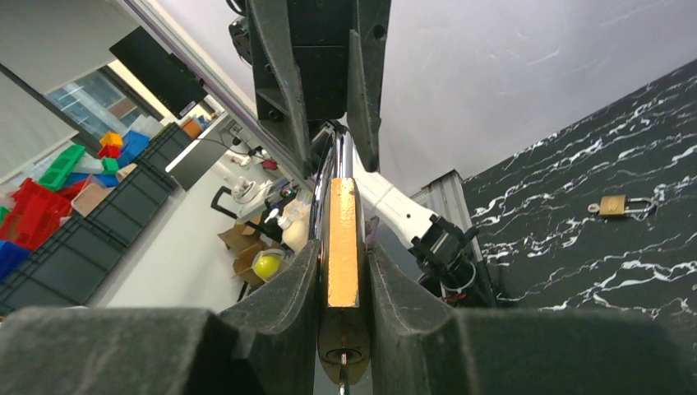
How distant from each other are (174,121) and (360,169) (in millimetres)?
2877

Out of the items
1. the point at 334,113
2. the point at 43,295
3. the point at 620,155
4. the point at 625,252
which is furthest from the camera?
the point at 43,295

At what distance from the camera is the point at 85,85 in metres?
2.820

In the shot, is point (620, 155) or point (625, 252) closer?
point (625, 252)

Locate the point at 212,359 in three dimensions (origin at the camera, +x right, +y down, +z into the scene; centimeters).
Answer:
(-1.6, 1.9, 4.2)

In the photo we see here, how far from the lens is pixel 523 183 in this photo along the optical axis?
0.707 m

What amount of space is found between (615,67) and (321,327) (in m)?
0.850

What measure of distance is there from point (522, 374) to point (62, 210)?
8.343 feet

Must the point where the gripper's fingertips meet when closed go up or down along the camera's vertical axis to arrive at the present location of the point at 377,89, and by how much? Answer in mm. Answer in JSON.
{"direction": "up", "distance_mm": 80}

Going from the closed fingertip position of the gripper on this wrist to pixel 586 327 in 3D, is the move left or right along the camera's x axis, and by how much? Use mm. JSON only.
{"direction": "right", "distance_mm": 30}

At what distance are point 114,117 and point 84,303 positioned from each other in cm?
169.6

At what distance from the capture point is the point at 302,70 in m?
0.228

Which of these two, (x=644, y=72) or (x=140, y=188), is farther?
(x=140, y=188)

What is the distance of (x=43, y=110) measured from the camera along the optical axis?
8.111 ft

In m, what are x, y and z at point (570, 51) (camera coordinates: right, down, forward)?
(0.428, -0.290, 0.683)

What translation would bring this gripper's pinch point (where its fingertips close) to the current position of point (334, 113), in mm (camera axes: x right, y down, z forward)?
(-3, -79, 100)

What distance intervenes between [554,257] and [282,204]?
1020 mm

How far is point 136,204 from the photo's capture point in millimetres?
2318

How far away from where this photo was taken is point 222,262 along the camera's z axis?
268.2cm

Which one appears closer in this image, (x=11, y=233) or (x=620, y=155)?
(x=620, y=155)

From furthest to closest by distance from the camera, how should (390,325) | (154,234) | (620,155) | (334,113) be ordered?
(154,234) → (620,155) → (334,113) → (390,325)

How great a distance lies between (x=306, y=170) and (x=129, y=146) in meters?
2.901

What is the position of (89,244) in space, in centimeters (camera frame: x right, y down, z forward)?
(-145.0, 24.3, 196.6)

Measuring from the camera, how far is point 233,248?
2774 mm

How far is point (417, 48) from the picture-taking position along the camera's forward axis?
0.706 metres

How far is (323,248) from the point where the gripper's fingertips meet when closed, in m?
0.025

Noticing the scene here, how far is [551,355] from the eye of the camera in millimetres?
31
